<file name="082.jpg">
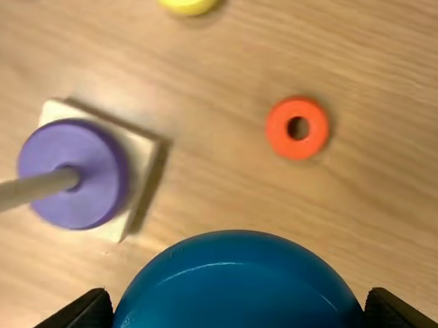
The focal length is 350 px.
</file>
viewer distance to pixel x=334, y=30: 243 millimeters
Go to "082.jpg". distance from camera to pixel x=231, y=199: 268 millimeters
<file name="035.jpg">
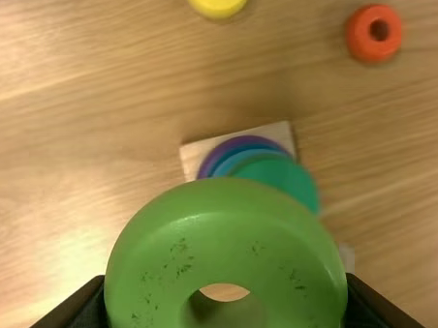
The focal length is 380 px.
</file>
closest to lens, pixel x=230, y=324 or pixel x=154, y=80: Pixel x=230, y=324
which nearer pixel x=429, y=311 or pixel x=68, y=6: Pixel x=68, y=6
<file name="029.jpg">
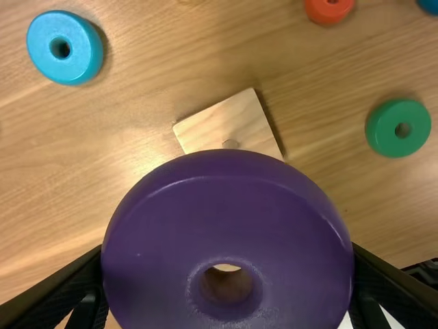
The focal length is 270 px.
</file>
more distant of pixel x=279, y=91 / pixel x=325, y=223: Pixel x=279, y=91
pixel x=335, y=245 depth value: 71 millimeters
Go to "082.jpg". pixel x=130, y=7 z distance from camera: 259 millimeters
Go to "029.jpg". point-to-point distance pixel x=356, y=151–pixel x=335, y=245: 238 millimeters
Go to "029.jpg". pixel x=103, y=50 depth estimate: 248 millimeters
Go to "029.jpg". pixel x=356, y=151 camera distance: 280 millimeters
